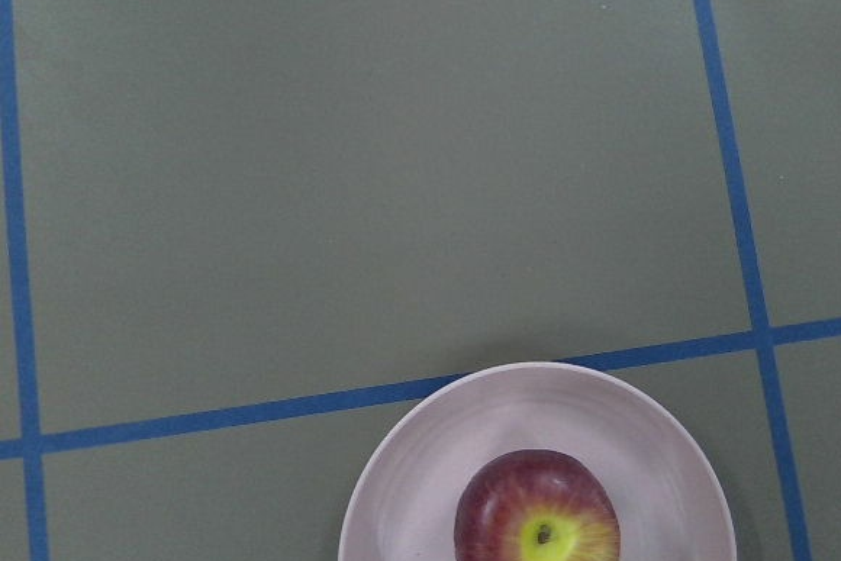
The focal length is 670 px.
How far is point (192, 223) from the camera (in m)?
0.373
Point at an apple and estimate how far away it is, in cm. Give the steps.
Location: (537, 524)
Edges: (454, 537), (619, 537)
Size in the image = 619 - 454 = 165 px
Physical size: about 7.5 cm
Depth = focal length * physical size / size in the image = 670 * 7.5 / 165 = 30.5 cm
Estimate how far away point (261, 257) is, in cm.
37.3
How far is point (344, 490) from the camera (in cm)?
36.2
